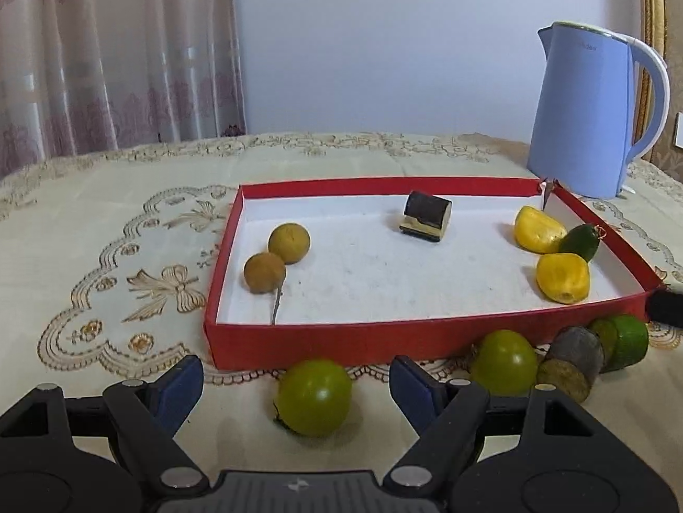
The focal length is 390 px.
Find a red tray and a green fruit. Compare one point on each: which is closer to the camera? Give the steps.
Red tray: pixel (374, 294), depth ≈ 25.4 cm
Green fruit: pixel (313, 391), depth ≈ 15.9 cm
Depths: 15.9 < 25.4
Closer: green fruit
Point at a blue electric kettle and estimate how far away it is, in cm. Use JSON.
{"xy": [581, 142], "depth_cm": 39.2}
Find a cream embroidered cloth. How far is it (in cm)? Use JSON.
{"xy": [71, 275], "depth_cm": 29.1}
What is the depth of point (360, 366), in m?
0.207
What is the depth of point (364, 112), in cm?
119.0
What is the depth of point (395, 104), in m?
1.144
